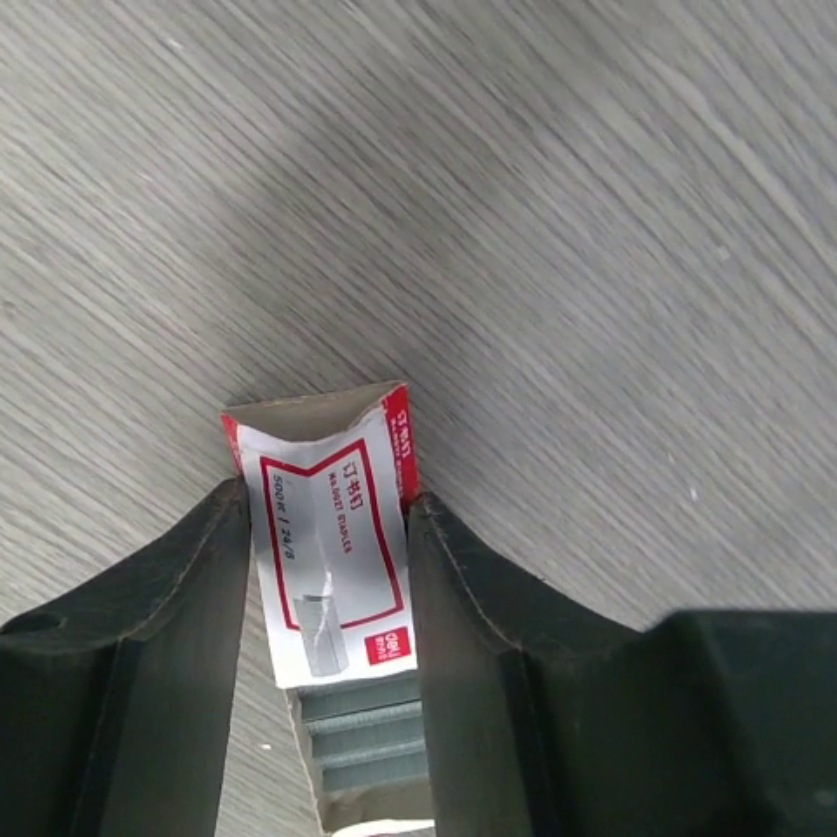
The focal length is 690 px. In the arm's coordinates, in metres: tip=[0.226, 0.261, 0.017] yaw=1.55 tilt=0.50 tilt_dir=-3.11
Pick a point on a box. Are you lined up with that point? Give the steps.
Box: pixel (335, 578)
Going straight down, the gripper lands at: (328, 500)
Gap right in the picture ≈ 0.002 m
Gap up in the picture ≈ -0.013 m
Picture right, in the arm's axes = (cos(yaw), sin(yaw)) = (cos(1.55), sin(1.55)) = (0.021, 1.000)
Picture up, in the arm's axes = (-sin(yaw), cos(yaw)) = (-1.000, 0.021)
Move = gap right × picture right + gap up × picture up = 0.002 × (0.021, 1.000) + (-0.013) × (-1.000, 0.021) = (0.013, 0.002) m
Goal = tip + move = (0.226, 0.261) + (0.013, 0.002) = (0.239, 0.263) m
Length of the move = √(0.013² + 0.002²) = 0.013 m
Lined up (within 0.02 m)? 0.013 < 0.02, so yes
